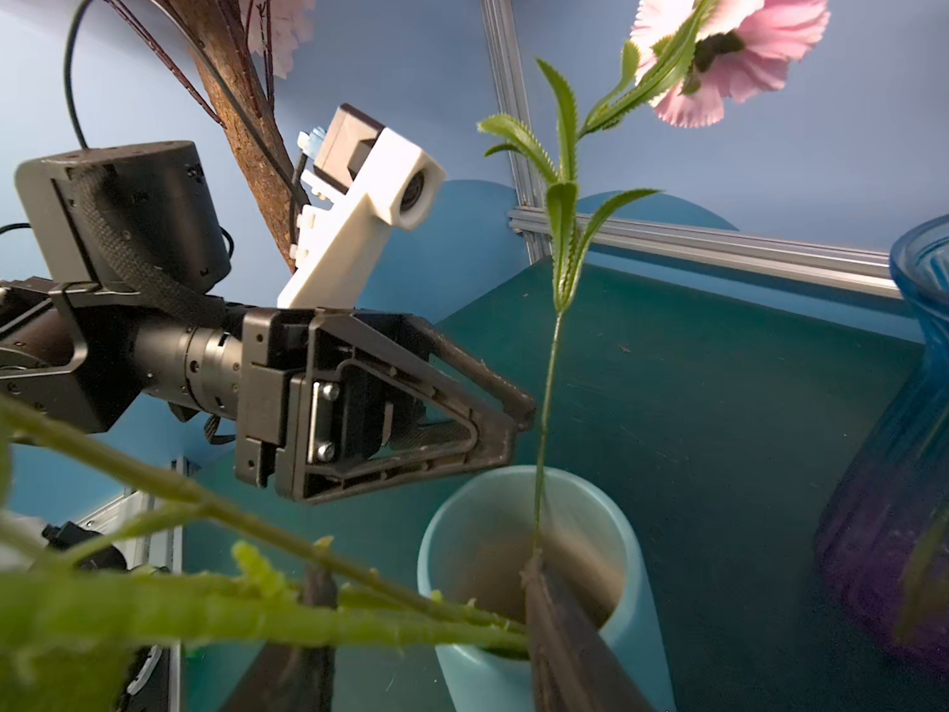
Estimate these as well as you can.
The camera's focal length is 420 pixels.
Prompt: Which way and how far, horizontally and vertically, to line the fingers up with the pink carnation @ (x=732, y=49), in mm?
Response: 133 to the right, then 117 up

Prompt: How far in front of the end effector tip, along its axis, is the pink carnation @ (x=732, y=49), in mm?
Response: 157

